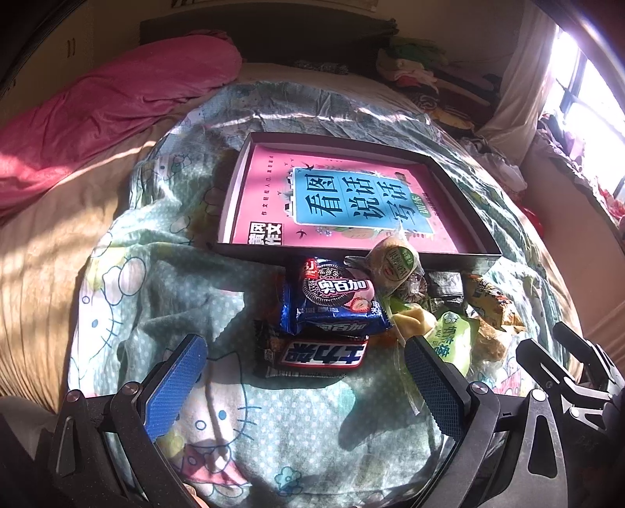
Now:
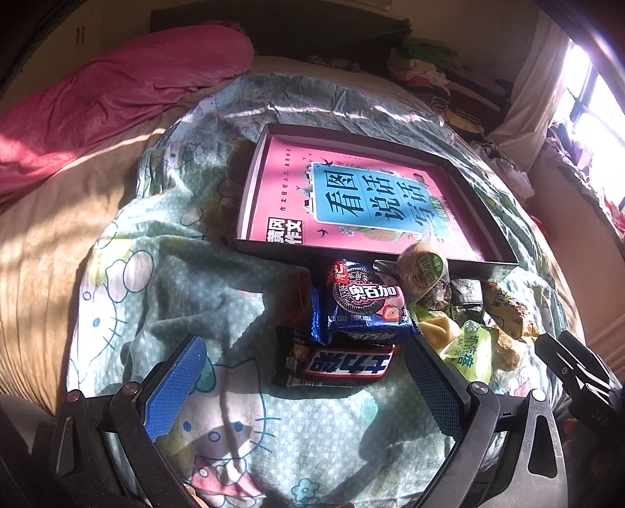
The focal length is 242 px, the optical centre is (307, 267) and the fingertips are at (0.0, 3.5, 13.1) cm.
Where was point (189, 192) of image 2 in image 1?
[178, 202]
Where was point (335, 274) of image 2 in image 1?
[306, 270]
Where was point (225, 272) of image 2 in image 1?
[209, 273]
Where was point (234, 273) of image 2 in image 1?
[217, 274]
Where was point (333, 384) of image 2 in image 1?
[308, 374]
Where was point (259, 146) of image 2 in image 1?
[242, 154]
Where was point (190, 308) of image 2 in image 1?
[177, 307]
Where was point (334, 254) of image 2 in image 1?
[309, 253]
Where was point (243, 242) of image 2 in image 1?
[224, 246]
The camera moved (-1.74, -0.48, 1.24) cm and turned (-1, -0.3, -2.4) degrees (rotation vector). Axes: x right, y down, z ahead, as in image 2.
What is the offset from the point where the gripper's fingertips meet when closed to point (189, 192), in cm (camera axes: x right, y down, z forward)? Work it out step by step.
In image 1: (178, 202)
Lens distortion: too large to triangulate
Depth ≈ 23.4 cm
Right of the camera ≈ -12.9 cm
Down from the camera ≈ -8.2 cm
From the fingertips = (right, down, depth) - fingertips = (-12.9, -8.2, 23.4) - (0.0, 3.5, 13.1) = (-12.9, -11.7, 10.3) cm
Between the fingers? no
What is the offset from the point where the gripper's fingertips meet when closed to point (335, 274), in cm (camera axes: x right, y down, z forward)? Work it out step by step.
In image 1: (306, 270)
Lens distortion: small
Without the rotation = (306, 270) rotated by (1, 0.3, 2.4) degrees = (307, 266)
Shift in x = 307 - 335 = -28 px
Pixels from centre = 307 - 307 = 0 px
Depth = (focal length · move right - pixels from centre · move ahead) / shift = (242 · (-1.74) - 0 · 1.24) / (-28) = (-421.08 - 0) / (-28) = -421.08 / (-28) = 15.0 cm
Right of the camera = (x - centre x) · depth / focal length = (335 - 307) · 15.0 / 242 = 1.7 cm
Down from the camera = (y - centre y) · depth / focal length = (274 - 267) · 15.0 / 242 = 0.4 cm
From the fingertips = (right, down, depth) - fingertips = (1.7, 0.4, 15.0) - (0.0, 3.5, 13.1) = (1.7, -3.1, 1.9) cm
Between the fingers? no
